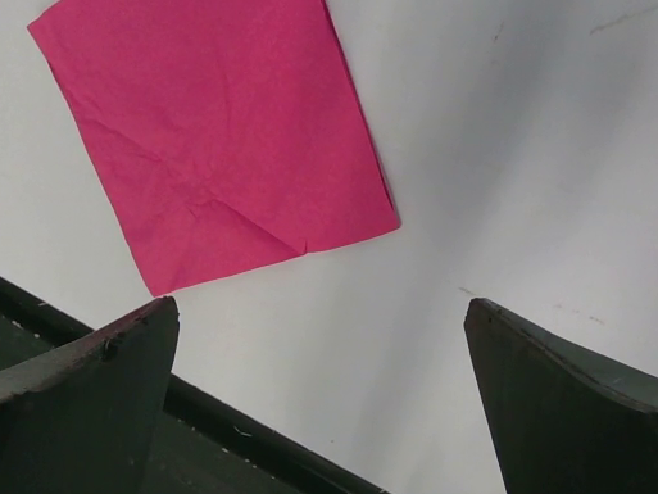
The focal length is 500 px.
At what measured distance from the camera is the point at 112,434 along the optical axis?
0.343 feet

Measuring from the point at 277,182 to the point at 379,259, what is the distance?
0.241 feet

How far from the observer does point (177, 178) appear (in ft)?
1.060

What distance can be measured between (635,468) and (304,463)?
337 mm

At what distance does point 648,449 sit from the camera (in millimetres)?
66

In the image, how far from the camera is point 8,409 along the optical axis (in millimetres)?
71

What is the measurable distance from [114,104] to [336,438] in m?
0.268

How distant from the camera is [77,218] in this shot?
0.381m

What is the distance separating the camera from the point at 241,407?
0.373 m

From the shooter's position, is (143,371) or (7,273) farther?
(7,273)

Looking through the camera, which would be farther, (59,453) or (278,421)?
(278,421)

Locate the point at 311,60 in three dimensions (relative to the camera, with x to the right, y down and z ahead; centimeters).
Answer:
(-0.9, -9.7, 26.2)

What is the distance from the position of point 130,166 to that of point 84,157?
0.046 m

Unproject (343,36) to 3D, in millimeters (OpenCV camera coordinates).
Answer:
(7, -106, 253)

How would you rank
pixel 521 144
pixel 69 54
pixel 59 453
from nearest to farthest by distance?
pixel 59 453, pixel 521 144, pixel 69 54

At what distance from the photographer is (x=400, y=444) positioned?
321 millimetres

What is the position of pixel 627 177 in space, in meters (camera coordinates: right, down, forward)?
(0.132, -0.031, 0.221)

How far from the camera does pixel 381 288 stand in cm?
29.0

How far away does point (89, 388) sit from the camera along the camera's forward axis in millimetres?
94

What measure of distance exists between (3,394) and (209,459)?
0.364 meters

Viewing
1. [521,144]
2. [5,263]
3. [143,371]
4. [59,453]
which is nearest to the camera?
[59,453]

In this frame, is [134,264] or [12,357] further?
[12,357]

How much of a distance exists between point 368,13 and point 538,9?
7.7cm
